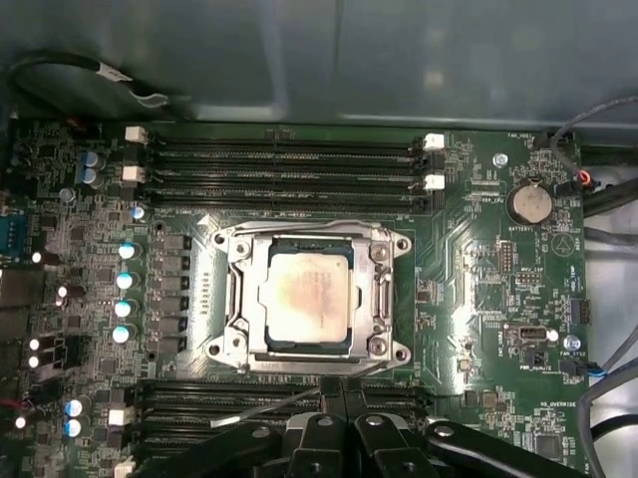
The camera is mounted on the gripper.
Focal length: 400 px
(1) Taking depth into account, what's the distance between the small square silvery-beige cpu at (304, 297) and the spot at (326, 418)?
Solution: approx. 8.2 centimetres
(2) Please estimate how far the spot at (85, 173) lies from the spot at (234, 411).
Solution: approx. 14.1 centimetres
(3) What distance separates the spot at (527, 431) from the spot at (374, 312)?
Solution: approx. 9.9 centimetres
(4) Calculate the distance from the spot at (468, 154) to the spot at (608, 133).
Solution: approx. 7.9 centimetres
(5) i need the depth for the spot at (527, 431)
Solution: approx. 19.6 centimetres
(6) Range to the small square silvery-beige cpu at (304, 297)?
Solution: approx. 19.4 centimetres
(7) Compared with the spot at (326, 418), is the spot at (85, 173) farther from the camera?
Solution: yes
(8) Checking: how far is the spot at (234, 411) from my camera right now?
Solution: approx. 19.4 centimetres
